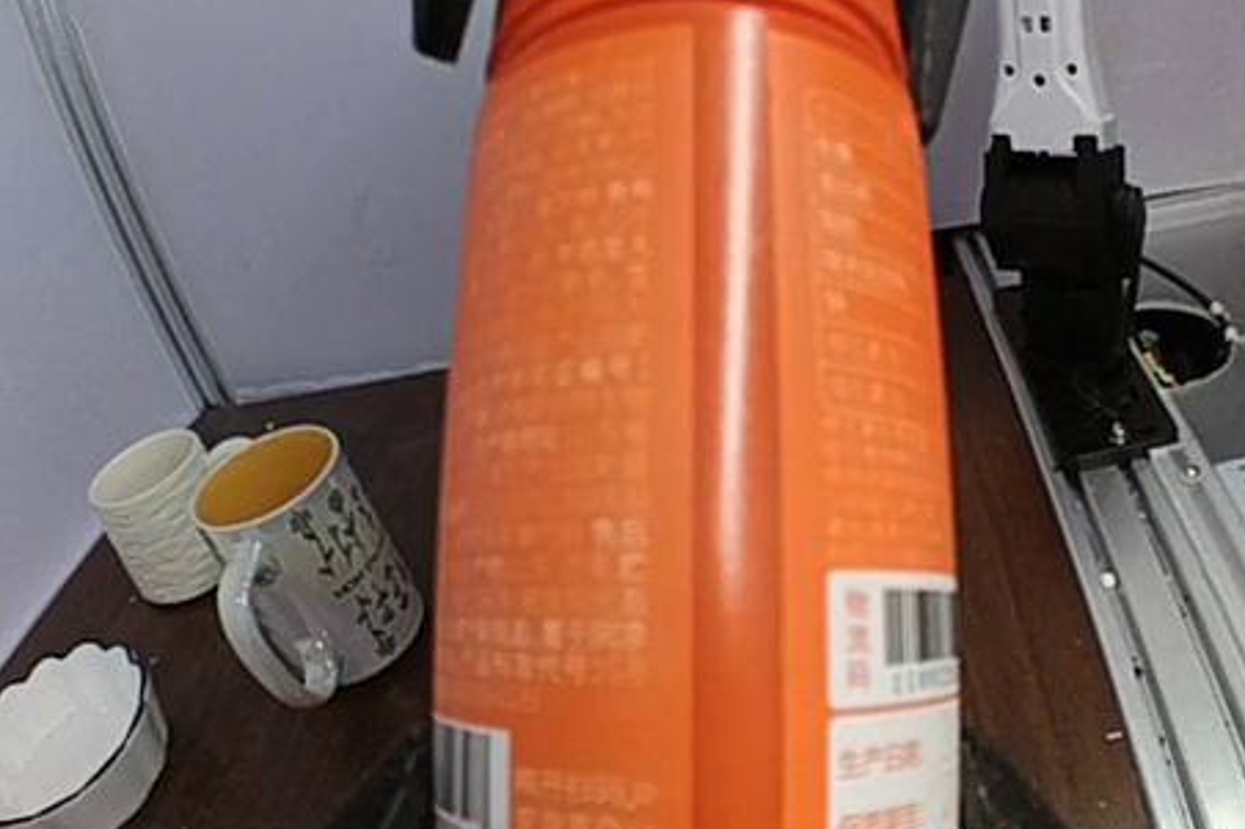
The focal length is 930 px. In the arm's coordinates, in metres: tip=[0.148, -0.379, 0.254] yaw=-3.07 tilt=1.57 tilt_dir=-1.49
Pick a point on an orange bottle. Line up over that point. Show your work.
Orange bottle: pixel (698, 695)
Where the gripper would land: (693, 784)
Error right in the image ≈ 0.009 m
Error up in the image ≈ -0.016 m, ignoring height (the point only appears above the landing spot because of the viewpoint)
Image right, in the arm's axes = (cos(yaw), sin(yaw)) = (cos(-3.07), sin(-3.07)) = (-0.997, -0.072)
Image up, in the arm's axes = (-sin(yaw), cos(yaw)) = (0.072, -0.997)
Move = error right × image right + error up × image up = 0.009 × (-0.997, -0.072) + (-0.016) × (0.072, -0.997) = (-0.010, 0.015) m
New position = tip + move = (0.148, -0.379) + (-0.010, 0.015) = (0.138, -0.364) m
Distance to move = √((-0.010)² + 0.015²) = 0.018 m
Lined up before the move (within 0.02 m)? 0.018 < 0.02, so yes
